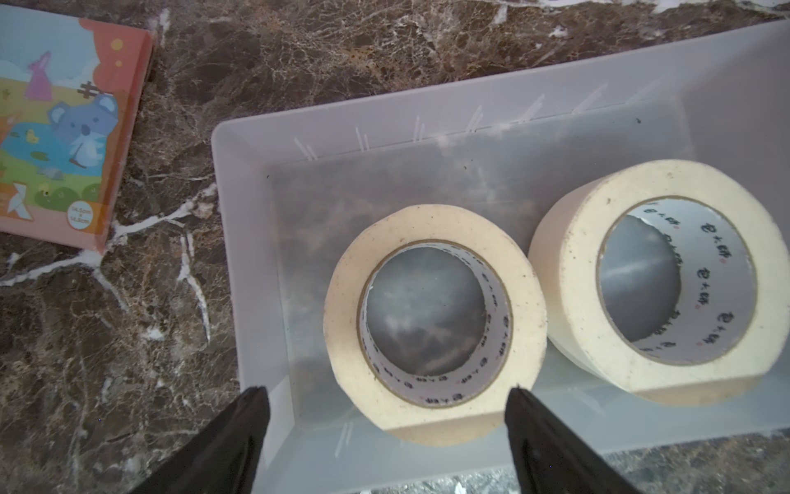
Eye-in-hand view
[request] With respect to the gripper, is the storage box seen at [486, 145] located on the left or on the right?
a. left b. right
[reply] b
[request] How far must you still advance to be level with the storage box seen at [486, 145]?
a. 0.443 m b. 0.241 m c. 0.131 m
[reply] c
